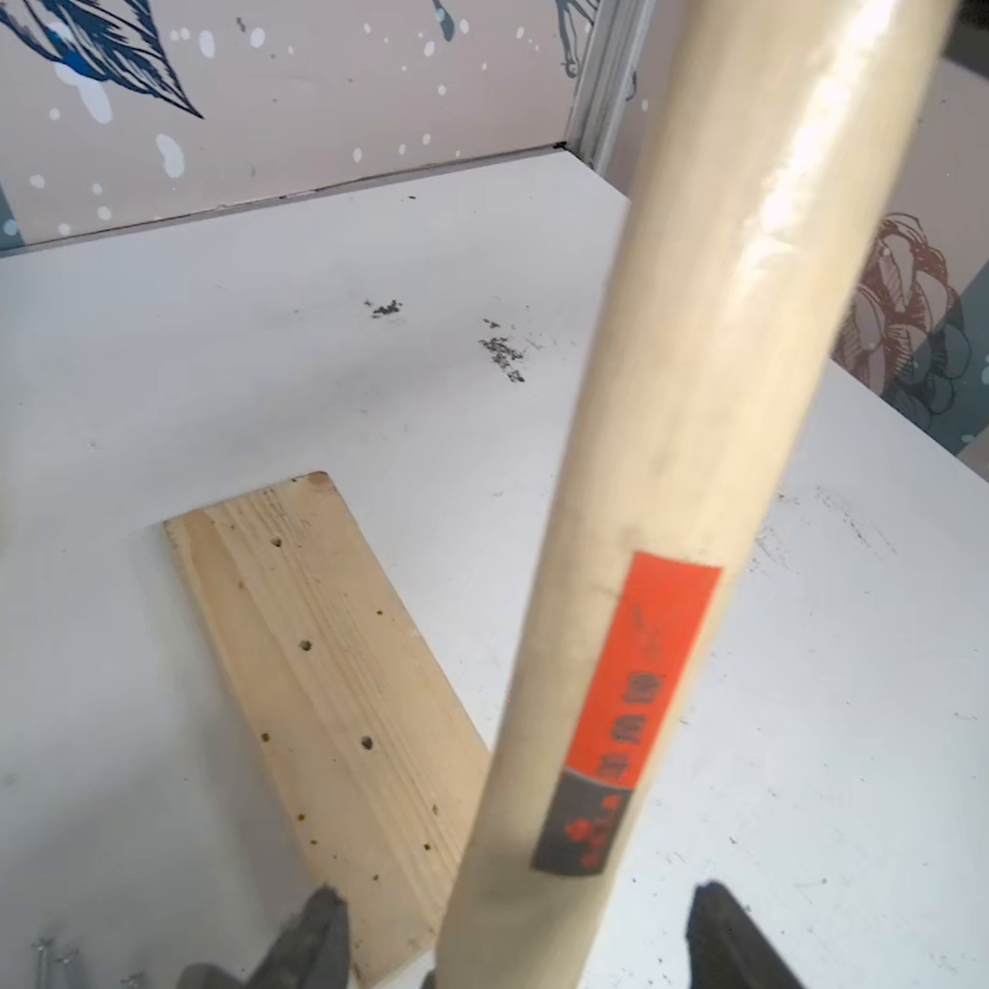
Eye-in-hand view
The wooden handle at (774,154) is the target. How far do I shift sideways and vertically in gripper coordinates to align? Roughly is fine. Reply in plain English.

Aligning the claw with the wooden handle at (774,154) in gripper coordinates takes 3cm right and 9cm up.

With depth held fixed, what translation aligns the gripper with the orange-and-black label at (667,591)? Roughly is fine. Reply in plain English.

To face the orange-and-black label head-on, the hand should translate 2cm right and 4cm up.

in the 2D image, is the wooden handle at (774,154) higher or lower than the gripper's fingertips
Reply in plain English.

The wooden handle at (774,154) is higher in the 2D image.

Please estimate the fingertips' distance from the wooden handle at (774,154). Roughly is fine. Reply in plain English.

From the fingertips, the distance to the wooden handle comes to 10cm.

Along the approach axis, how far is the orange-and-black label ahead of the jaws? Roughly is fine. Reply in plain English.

The along-axis distance from the fingertips to the orange-and-black label works out to 2cm.

